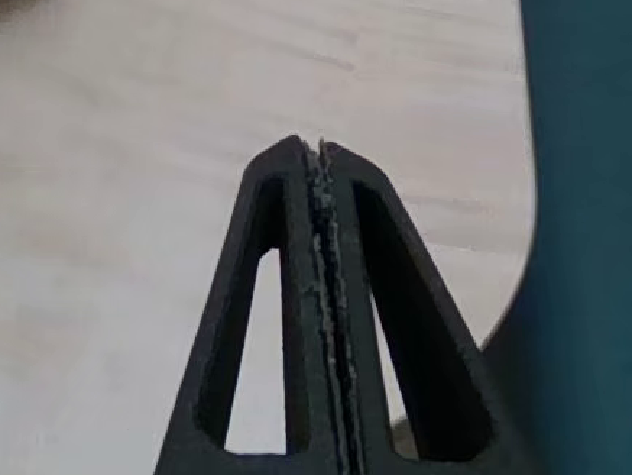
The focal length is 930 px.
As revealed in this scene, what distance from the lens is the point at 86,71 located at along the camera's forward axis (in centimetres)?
32.2

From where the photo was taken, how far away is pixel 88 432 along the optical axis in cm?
23.4

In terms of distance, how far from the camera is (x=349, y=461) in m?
0.081

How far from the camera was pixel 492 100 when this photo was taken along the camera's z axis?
343 millimetres

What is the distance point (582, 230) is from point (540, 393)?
0.151 metres

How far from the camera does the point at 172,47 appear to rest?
0.337m

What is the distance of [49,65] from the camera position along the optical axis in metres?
0.320

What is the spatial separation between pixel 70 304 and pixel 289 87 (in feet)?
0.393

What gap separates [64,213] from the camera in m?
0.279

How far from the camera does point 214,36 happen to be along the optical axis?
34.4cm

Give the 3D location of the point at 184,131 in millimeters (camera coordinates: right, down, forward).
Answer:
(-45, -36, 310)

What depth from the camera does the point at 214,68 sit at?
33.2 cm

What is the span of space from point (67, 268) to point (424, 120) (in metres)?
0.138

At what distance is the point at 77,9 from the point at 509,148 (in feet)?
0.549

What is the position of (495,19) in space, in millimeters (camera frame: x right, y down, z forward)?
(71, -87, 374)

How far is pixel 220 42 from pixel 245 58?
0.013m

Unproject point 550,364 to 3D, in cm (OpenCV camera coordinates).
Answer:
(15.1, 8.2, 62.1)
